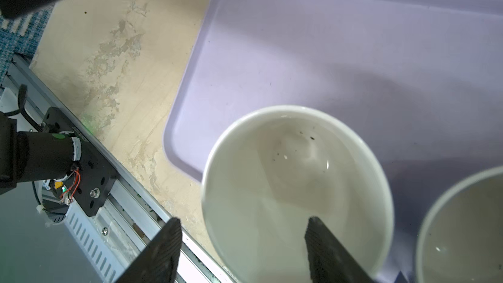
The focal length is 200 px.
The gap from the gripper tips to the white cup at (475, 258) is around 6.6 in.
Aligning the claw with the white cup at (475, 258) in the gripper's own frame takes 6.2 in right and 2.1 in down.
